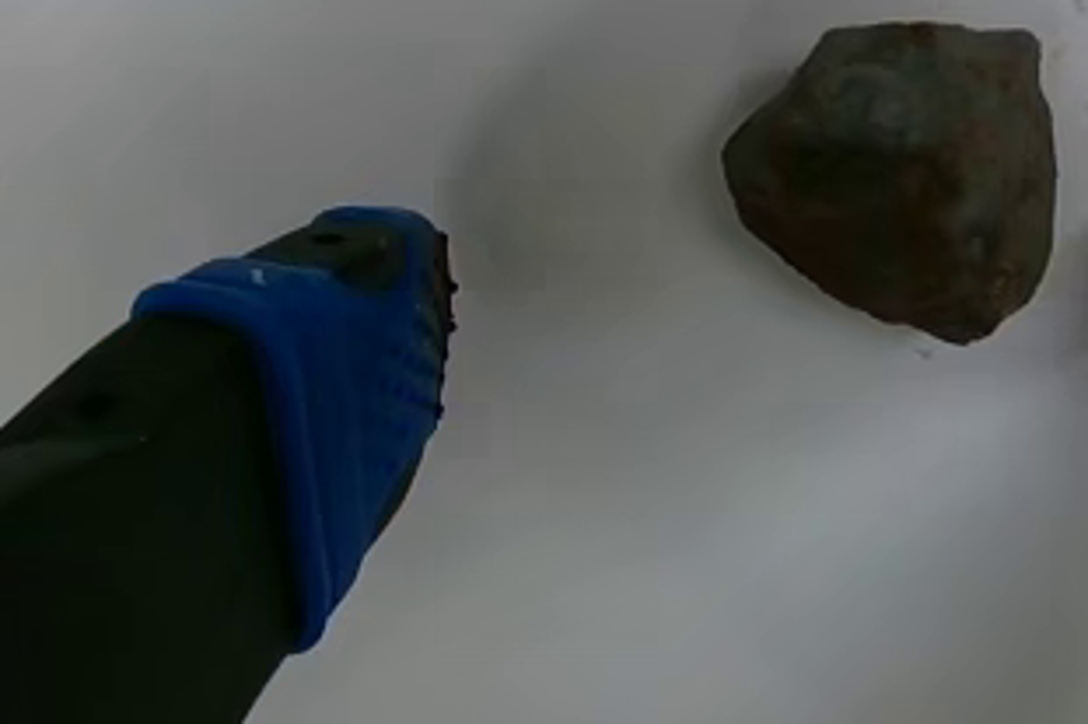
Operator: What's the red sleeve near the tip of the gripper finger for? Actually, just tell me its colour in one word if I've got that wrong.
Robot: Blue
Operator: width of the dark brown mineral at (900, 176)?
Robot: 1.0in
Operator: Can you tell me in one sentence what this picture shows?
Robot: A dark, rough-looking rock sits on a pale surface at the upper right, while a dark gripper finger with a blue sleeve reaches in from the lower left.
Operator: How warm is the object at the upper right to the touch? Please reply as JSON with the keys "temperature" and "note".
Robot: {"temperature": null, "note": "A photo can't show how warm the object is."}
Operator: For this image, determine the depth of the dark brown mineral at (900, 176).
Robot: 3.9in
